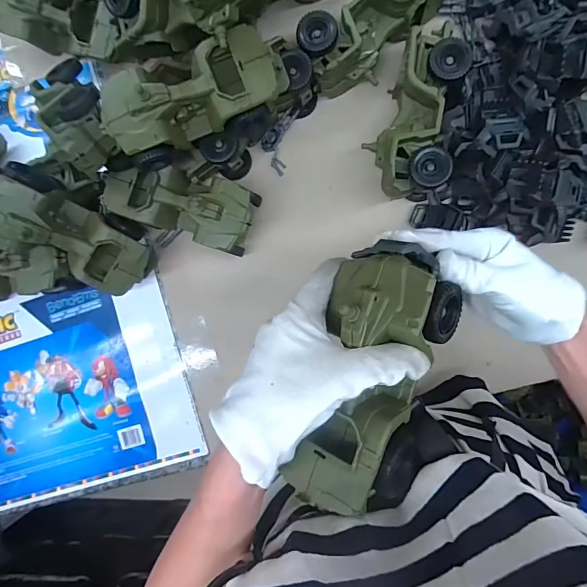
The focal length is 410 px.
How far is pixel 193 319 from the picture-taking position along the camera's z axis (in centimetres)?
55.0

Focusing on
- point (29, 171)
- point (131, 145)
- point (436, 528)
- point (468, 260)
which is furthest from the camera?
point (29, 171)

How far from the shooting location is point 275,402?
0.26m

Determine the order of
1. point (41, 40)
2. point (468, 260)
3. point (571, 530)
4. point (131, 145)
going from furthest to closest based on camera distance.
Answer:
1. point (41, 40)
2. point (131, 145)
3. point (468, 260)
4. point (571, 530)

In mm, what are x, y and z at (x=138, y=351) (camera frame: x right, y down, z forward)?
(-209, 79, 555)

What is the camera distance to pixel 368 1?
1.489 ft

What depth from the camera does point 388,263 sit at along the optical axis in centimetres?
29.1

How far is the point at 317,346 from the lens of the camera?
0.28 meters

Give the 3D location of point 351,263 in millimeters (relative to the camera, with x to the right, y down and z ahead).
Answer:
(44, -23, 316)

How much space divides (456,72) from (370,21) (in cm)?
11.6

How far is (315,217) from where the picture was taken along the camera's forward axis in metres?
0.54

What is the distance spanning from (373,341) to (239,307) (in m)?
0.30

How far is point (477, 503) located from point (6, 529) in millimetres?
1241

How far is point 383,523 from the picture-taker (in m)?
0.27

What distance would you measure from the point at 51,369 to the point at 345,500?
0.48m

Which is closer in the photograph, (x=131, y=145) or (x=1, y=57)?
(x=131, y=145)

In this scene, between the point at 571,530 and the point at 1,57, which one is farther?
the point at 1,57

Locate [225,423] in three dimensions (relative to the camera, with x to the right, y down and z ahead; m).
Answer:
(-0.043, 0.082, 0.259)

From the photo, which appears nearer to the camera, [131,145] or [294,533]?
[294,533]

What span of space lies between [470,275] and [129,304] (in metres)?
0.43

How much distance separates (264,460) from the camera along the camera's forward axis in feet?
0.83

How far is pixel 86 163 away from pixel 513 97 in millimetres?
470

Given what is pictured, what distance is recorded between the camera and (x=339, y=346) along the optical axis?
0.912 feet
